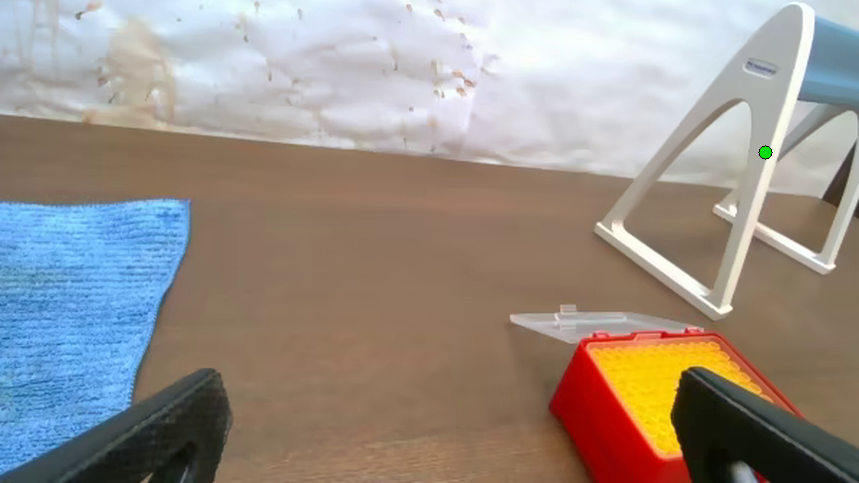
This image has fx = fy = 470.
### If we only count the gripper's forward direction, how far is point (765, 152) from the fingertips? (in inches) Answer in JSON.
{"result_in": 13.2}

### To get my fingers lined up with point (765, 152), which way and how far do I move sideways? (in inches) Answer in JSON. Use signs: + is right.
{"right_in": 10.4}

